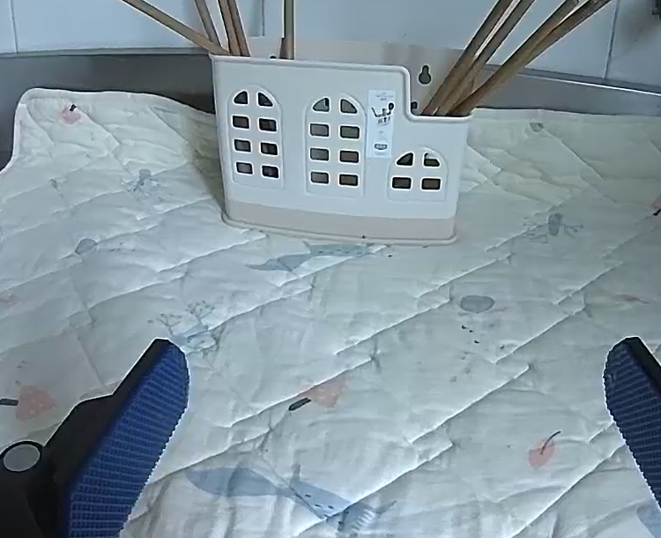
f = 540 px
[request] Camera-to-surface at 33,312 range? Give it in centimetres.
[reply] Around 35.3 cm.
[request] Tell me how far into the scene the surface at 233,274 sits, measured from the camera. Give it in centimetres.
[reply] 39.3 cm or so.
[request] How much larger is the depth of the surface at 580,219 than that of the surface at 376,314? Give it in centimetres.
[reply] 8.7 cm, approximately.
